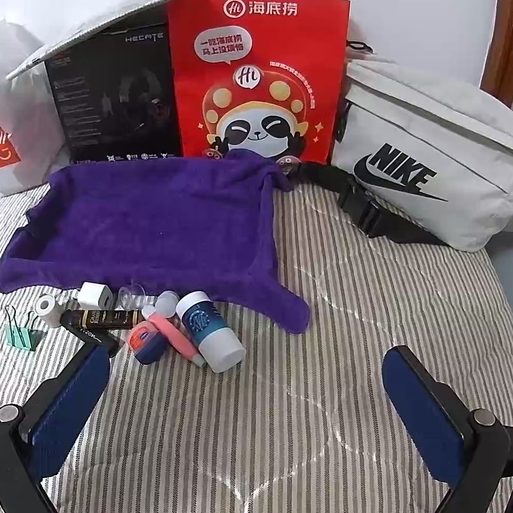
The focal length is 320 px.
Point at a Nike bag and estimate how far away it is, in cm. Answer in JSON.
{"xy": [429, 143], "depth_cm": 33.9}
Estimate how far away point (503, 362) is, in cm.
27.2
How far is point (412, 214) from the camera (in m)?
0.398
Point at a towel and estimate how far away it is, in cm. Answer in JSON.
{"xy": [183, 225], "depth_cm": 40.9}
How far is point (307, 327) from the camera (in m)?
0.318
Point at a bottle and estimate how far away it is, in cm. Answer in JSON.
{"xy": [215, 340], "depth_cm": 27.7}
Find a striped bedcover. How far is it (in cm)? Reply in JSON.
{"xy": [282, 465], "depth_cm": 22.8}
